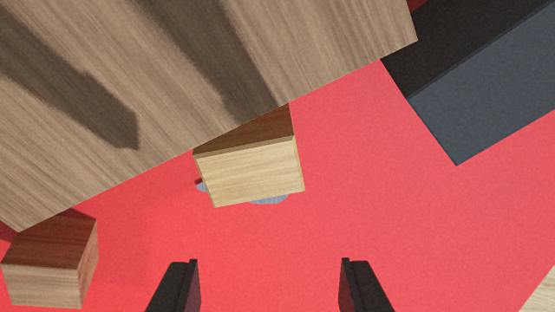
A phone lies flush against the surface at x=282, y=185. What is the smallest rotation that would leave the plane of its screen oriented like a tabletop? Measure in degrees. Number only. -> 0
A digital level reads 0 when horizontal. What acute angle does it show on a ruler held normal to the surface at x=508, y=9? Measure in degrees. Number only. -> 0
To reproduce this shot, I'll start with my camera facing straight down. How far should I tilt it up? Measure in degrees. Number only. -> 38
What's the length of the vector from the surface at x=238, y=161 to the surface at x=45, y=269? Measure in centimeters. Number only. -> 12
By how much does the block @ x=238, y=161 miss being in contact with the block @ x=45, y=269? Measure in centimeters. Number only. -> 8
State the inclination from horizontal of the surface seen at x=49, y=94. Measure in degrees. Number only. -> 0
